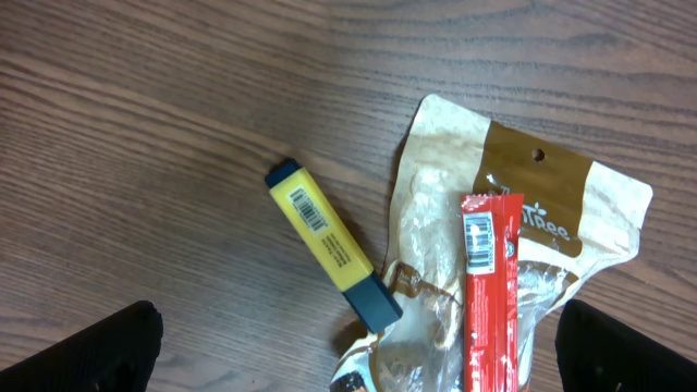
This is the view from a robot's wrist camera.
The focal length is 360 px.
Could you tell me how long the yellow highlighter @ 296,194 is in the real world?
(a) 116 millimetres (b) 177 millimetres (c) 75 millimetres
a
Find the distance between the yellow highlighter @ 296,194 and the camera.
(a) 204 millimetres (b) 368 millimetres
a
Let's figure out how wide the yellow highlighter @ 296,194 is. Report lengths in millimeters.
24 millimetres
